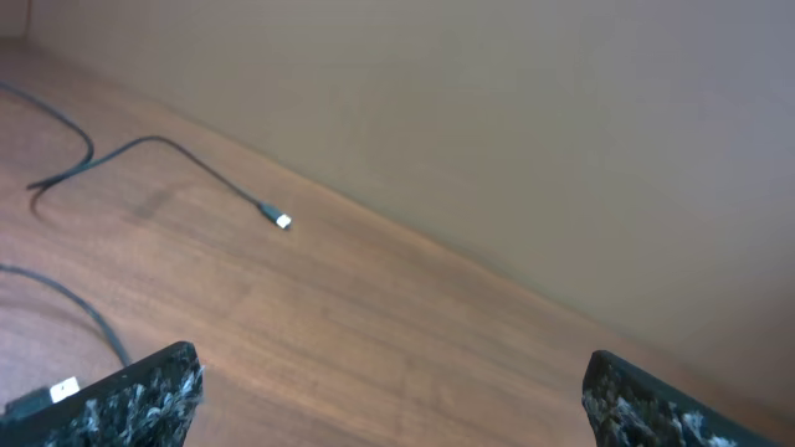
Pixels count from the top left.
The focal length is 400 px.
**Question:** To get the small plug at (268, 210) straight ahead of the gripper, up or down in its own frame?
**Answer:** Down.

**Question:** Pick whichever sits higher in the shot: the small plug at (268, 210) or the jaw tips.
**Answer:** The small plug at (268, 210).

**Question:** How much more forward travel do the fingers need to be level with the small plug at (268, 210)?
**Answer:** 14.8 in.

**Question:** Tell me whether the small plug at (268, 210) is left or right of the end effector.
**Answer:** Left.

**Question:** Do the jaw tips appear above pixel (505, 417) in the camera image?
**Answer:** Yes.

